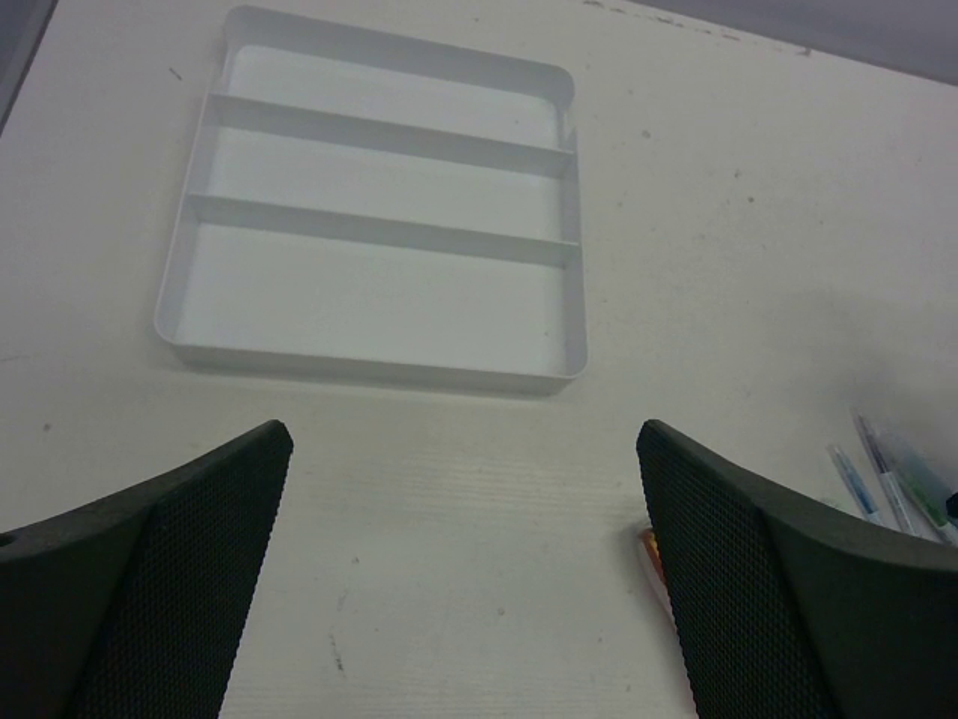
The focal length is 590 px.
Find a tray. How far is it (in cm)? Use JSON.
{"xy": [377, 225], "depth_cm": 39.3}
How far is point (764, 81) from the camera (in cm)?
56.5
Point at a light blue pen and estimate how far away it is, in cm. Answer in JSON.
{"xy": [849, 475], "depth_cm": 43.3}
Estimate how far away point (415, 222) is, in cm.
39.2
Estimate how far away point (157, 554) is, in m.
0.093
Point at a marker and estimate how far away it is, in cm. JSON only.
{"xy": [889, 483], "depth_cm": 43.9}
